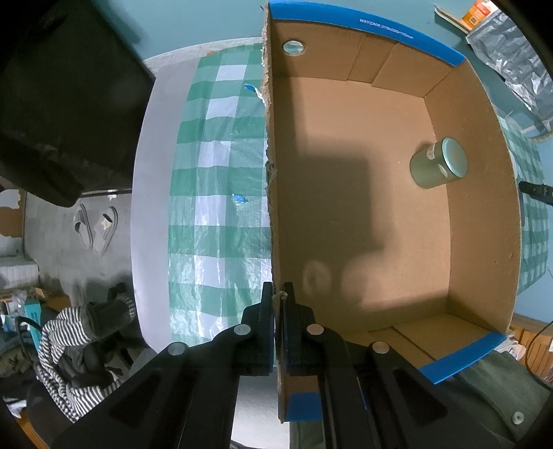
From the lens, the surface at 144,161 is about 20.1 centimeters away.
In terms of distance to the camera, between the small green tin at 437,162 and the surface at 218,122 the larger belongs to the surface at 218,122.
The z-distance from the camera to the surface at 362,142 is 20.1 centimeters.
